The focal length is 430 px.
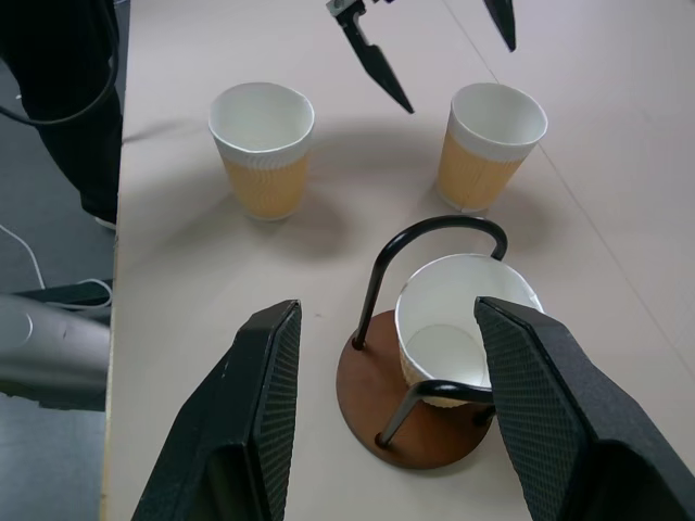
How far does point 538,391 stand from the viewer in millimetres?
71

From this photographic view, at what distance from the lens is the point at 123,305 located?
0.296 m

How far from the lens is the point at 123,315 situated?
0.957ft

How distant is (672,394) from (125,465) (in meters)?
0.377

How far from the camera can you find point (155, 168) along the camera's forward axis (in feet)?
1.203

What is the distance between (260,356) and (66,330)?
1.362 feet

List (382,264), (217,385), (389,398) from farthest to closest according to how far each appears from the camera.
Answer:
(389,398)
(382,264)
(217,385)

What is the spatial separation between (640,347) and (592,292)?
5.3 centimetres

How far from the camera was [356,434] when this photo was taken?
26.2 cm

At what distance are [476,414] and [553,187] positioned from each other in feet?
0.813

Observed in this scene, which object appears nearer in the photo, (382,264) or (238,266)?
(382,264)

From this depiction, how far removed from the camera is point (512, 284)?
217mm

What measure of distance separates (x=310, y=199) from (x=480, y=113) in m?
0.160

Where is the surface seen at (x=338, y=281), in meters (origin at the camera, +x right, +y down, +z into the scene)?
(-0.003, 0.016, 0.330)

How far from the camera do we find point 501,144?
312 millimetres

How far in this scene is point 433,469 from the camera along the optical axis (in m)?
0.264

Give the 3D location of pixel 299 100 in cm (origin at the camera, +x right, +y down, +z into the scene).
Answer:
(-3.1, -11.7, 31.0)

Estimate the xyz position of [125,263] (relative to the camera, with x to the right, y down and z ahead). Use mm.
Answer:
(-160, 2, 314)

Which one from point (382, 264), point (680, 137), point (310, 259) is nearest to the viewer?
point (382, 264)

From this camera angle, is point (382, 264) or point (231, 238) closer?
point (382, 264)

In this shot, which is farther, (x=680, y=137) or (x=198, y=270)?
(x=680, y=137)

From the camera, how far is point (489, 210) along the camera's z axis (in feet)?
1.262

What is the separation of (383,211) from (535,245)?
0.135 meters
